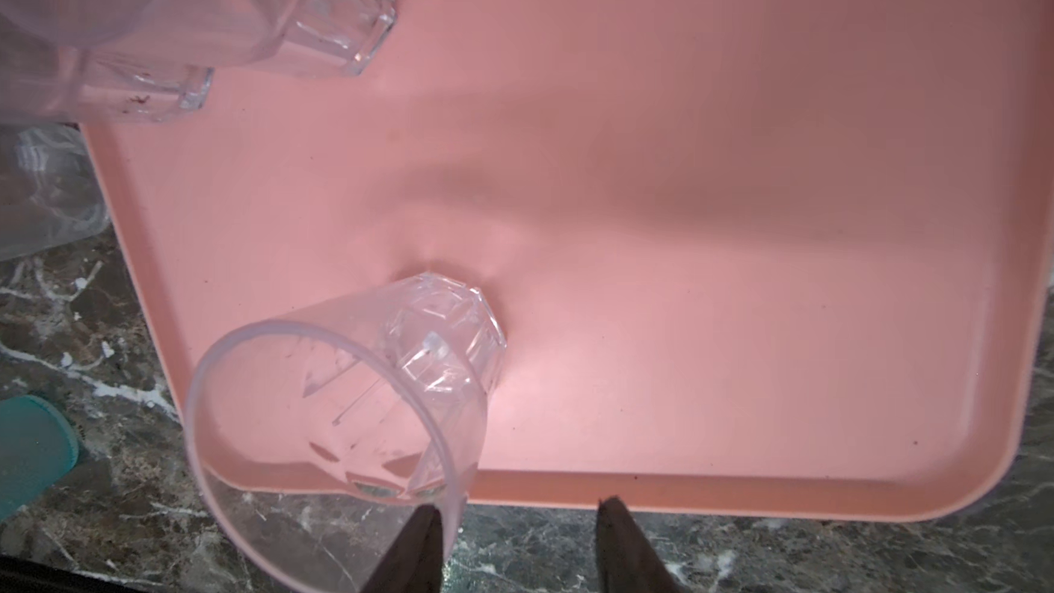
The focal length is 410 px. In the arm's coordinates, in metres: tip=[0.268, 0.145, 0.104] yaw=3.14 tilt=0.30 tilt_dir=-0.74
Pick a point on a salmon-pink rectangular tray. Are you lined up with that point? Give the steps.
Salmon-pink rectangular tray: pixel (731, 152)
Going straight down, the gripper lands at: (563, 355)
Offset right in the picture ≈ 0.060 m
Offset up in the picture ≈ 0.081 m
Picture right, in the arm's axes = (cos(yaw), sin(yaw)) = (cos(3.14), sin(3.14)) = (-1.000, 0.002)
Picture up, in the arm's axes = (-sin(yaw), cos(yaw)) = (-0.002, -1.000)
Move = offset right × picture right + offset up × picture up = 0.060 × (-1.000, 0.002) + 0.081 × (-0.002, -1.000) = (-0.060, -0.081) m
New position = tip + move = (0.268, 0.145) + (-0.060, -0.081) = (0.208, 0.064) m
Distance to move = √((-0.060)² + (-0.081)²) = 0.101 m
Lined up (within 0.02 m)? 0.101 ≥ 0.02, so no
